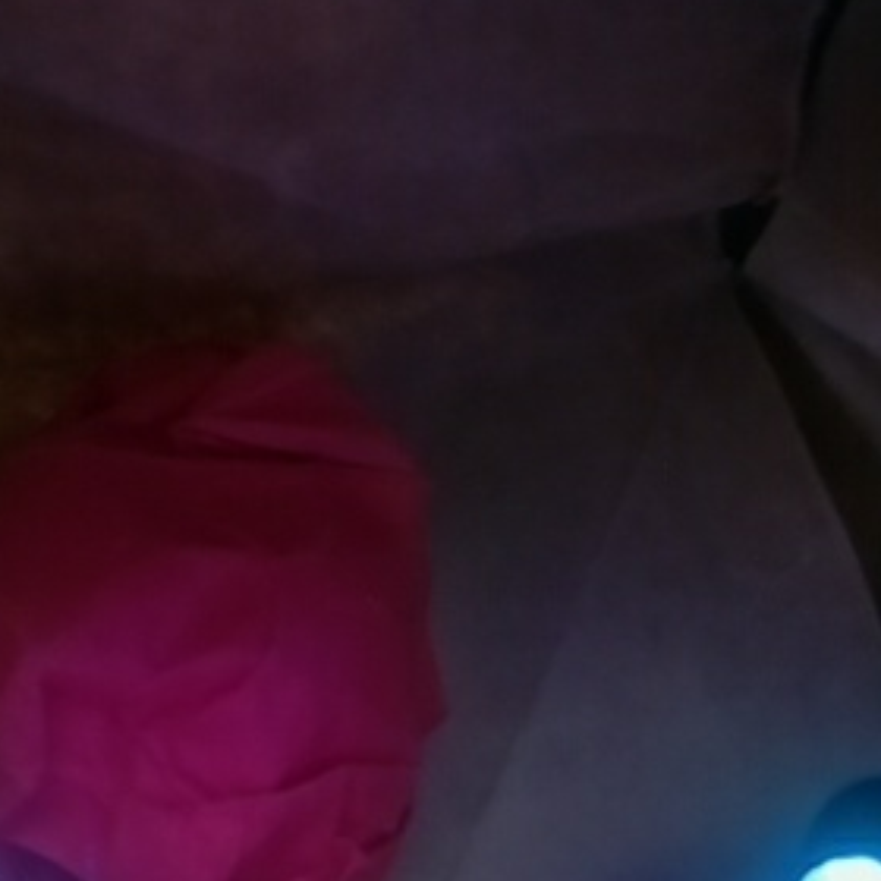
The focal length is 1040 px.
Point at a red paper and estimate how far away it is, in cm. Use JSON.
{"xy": [162, 621], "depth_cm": 8.3}
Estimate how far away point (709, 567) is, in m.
0.121
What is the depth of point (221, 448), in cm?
9.4
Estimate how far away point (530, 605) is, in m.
0.126
